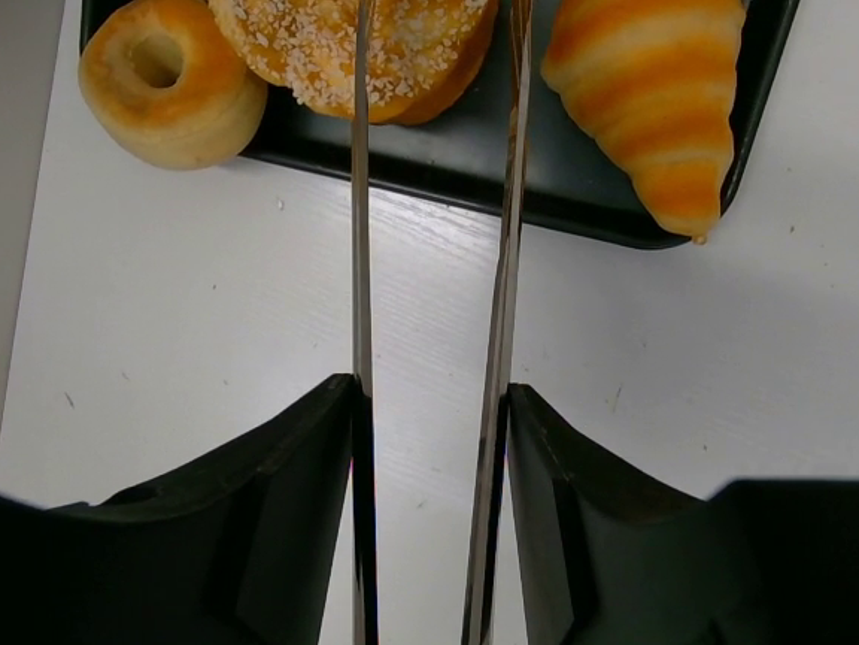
the striped croissant lateral position vs fingertips ... Right: 0.086 m
the sugar-coated doughnut forward offset from the fingertips along the approach axis ... 0.151 m
the black tray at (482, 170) distance along gripper axis ... 0.174 m
